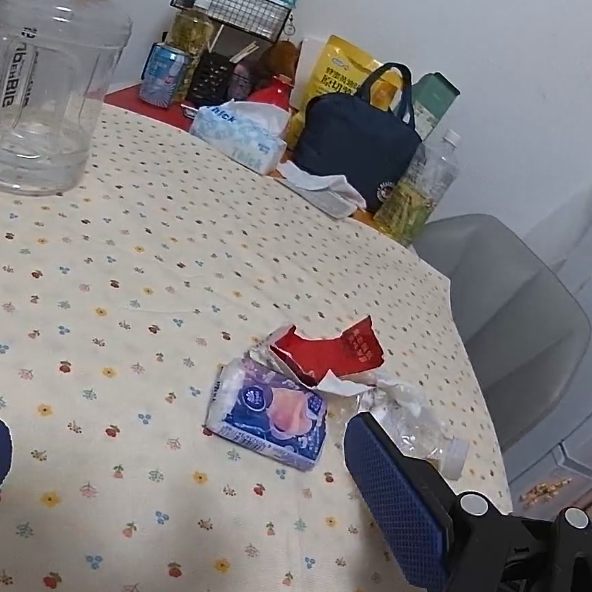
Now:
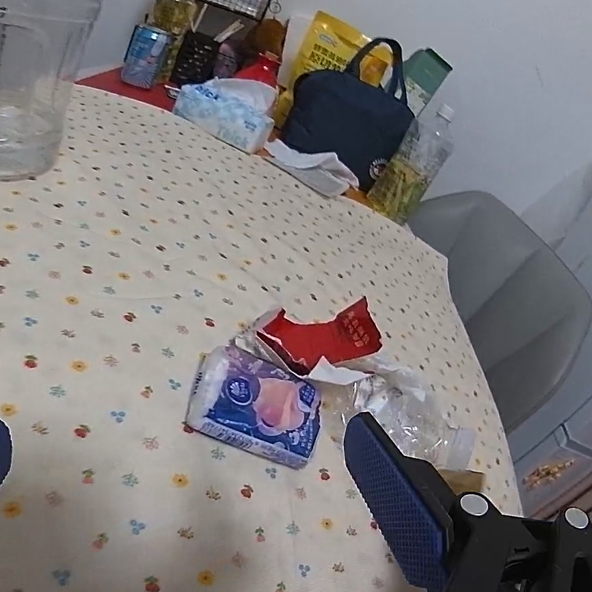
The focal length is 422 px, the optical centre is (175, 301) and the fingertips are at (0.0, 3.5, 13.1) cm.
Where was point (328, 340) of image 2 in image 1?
[334, 355]
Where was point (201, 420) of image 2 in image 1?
[219, 423]
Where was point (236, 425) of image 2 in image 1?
[251, 429]
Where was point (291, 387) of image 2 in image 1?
[300, 397]
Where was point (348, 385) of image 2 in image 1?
[352, 397]
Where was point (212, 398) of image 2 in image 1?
[230, 405]
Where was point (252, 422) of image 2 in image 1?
[265, 427]
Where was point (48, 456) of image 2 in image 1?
[84, 453]
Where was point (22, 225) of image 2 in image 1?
[52, 239]
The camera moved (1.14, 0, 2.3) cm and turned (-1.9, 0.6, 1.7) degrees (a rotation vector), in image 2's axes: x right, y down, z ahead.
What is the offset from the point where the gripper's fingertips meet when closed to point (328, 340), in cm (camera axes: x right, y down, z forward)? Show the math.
Same point in image 1: (334, 355)
Lens distortion: small
Corrected for the turn = (334, 355) rotated by (1.9, -0.6, -1.7) degrees = (330, 336)
Shift in y = 336 - 340 = -4 px, too small to triangulate
Depth by eye ≈ 29.4 cm
Right of the camera ≈ 11.2 cm
Down from the camera ≈ 2.9 cm
From the fingertips = (right, down, depth) - fingertips = (11.2, 2.9, 29.4) - (0.0, 3.5, 13.1) = (11.2, -0.6, 16.3) cm
Is that point where the fingertips would close? no
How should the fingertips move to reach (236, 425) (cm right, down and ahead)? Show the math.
Same point in image 1: (251, 429)
Lens distortion: too large to triangulate
Depth by eye ≈ 20.9 cm
Right of the camera ≈ 3.2 cm
Down from the camera ≈ 6.4 cm
From the fingertips = (right, down, depth) - fingertips = (3.2, 6.4, 20.9) - (0.0, 3.5, 13.1) = (3.2, 2.9, 7.8) cm
Is that point where the fingertips would close? no
